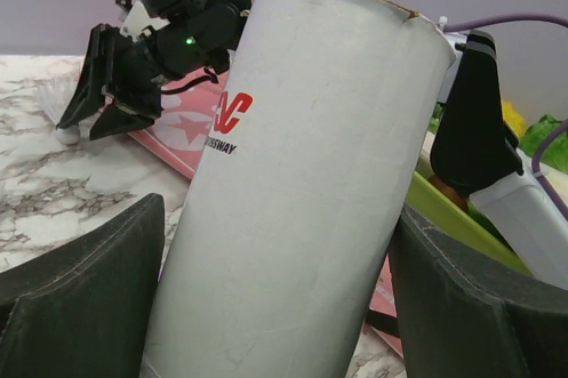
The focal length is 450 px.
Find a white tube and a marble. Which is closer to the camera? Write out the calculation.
White tube: at (305, 171), depth ≈ 10.7 cm
Marble: at (63, 189), depth ≈ 49.2 cm
Compare the depths: 10.7 < 49.2
Closer: white tube
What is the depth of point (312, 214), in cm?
10.6
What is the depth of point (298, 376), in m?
0.107
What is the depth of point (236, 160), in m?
0.112
